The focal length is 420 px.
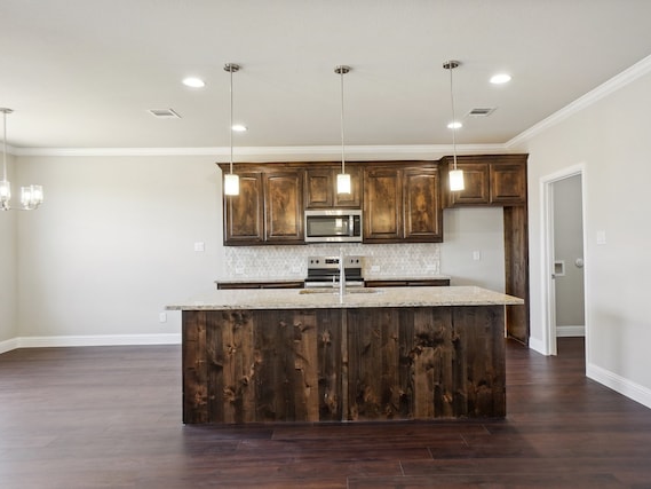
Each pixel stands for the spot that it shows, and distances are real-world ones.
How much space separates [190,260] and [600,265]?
4.69m

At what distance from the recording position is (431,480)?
7.31ft

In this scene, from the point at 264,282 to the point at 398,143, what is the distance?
2490mm

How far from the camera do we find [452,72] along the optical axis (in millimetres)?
3245

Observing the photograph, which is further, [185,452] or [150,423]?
[150,423]

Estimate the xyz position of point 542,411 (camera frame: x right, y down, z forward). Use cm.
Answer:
(162, 125, 310)

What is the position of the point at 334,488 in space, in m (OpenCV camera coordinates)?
(0.05, 1.26, 2.19)

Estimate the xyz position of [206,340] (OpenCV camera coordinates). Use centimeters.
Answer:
(-85, 69, 306)

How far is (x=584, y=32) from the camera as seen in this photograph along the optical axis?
2.62 m

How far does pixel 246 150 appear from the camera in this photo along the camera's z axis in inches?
224

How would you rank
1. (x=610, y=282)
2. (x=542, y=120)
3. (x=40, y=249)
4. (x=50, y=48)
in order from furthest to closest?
(x=40, y=249)
(x=542, y=120)
(x=610, y=282)
(x=50, y=48)

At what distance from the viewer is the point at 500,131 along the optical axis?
4.97 metres

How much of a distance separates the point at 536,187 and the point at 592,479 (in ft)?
11.4

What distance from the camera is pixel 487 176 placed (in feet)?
16.9

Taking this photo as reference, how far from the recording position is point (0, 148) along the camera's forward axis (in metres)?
5.41

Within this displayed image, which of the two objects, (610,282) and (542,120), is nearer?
(610,282)

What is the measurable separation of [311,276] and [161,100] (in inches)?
108

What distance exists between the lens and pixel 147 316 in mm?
5681

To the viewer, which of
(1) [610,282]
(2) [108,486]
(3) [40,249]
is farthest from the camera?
(3) [40,249]

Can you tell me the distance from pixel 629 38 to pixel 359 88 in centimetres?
191

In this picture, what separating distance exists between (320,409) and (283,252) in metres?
2.89

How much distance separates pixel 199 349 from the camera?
3.05m

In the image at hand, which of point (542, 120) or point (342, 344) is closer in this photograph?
point (342, 344)
